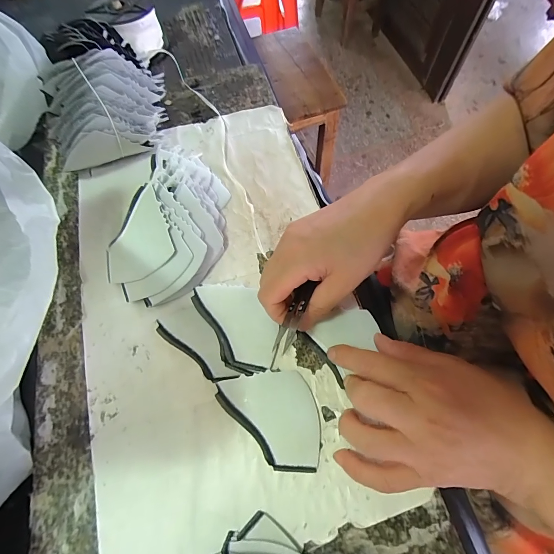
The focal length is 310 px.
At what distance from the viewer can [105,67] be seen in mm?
329

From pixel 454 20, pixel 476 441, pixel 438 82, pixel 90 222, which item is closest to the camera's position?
pixel 476 441

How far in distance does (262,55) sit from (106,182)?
28.07 inches

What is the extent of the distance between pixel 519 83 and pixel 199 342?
35.5 centimetres

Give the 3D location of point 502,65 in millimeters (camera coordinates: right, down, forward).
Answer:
(1097, -1032, 1533)

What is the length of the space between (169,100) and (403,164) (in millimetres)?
326

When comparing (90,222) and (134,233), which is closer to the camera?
(134,233)

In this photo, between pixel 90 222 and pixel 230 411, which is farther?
pixel 90 222

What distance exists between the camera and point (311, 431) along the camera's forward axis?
0.829 feet

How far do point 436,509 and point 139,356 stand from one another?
0.265 metres

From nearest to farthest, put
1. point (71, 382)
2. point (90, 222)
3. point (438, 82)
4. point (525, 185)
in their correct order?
point (525, 185), point (71, 382), point (90, 222), point (438, 82)

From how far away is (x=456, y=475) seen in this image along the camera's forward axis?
206mm

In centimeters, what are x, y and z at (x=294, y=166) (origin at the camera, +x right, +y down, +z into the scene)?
(2.1, -12.8, 36.3)

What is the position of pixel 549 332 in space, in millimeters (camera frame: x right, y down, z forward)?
(183, 37, 212)

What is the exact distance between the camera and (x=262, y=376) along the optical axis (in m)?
0.267

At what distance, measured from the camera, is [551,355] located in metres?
0.203

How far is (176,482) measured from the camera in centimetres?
24.0

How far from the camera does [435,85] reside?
1.392 m

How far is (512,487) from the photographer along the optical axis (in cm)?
20.0

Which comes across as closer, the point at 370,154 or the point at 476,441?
the point at 476,441

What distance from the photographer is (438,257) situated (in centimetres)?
36.8

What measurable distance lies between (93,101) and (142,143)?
0.192ft

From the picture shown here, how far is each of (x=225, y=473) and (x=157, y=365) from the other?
0.105 meters
